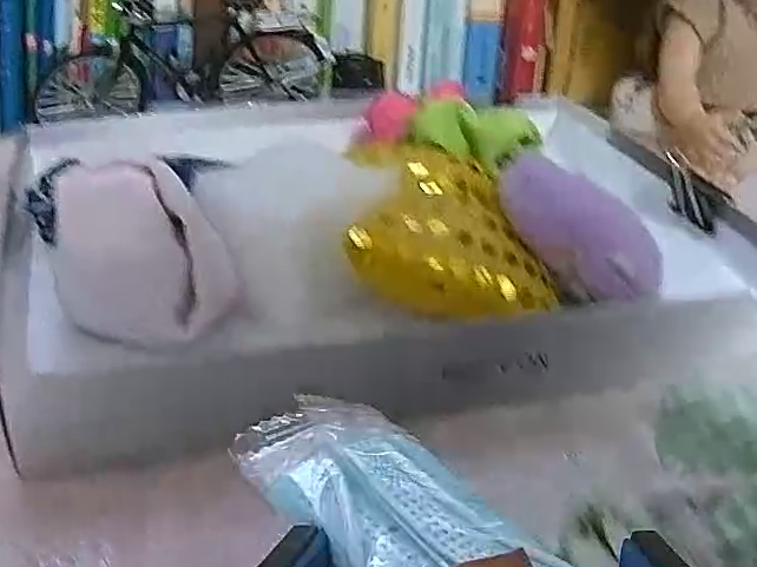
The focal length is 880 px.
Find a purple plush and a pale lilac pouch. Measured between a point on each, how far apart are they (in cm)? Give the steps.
Purple plush: pixel (587, 236), depth ≈ 30.7 cm
Pale lilac pouch: pixel (137, 265), depth ≈ 27.5 cm
Difference in the image plane ≈ 15.1 cm
Depth difference = 30.7 - 27.5 = 3.2 cm
Straight-line distance = √(difference in the image plane² + depth difference²) = √(15.1² + 3.2²) = 15.4 cm
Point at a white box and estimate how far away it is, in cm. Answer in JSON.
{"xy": [367, 371], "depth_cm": 26.0}
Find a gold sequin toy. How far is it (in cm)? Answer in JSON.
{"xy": [443, 254], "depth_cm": 29.2}
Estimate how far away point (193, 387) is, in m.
0.239
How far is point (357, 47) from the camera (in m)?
0.565
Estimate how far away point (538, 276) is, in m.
0.309
